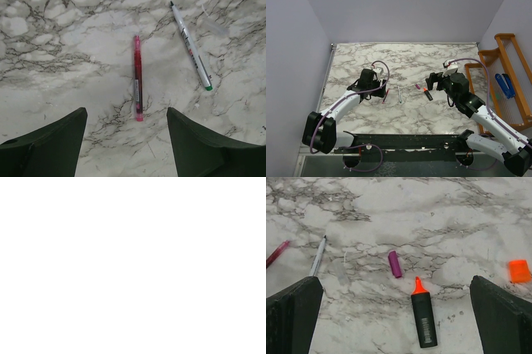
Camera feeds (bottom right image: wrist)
- How wide is the orange cap at (519, 270) where the fingers would close on it?
- The width of the orange cap at (519, 270) is 0.027 meters.
- the depth at the orange cap at (519, 270)?
- The image puts the orange cap at (519, 270) at a depth of 0.369 meters.
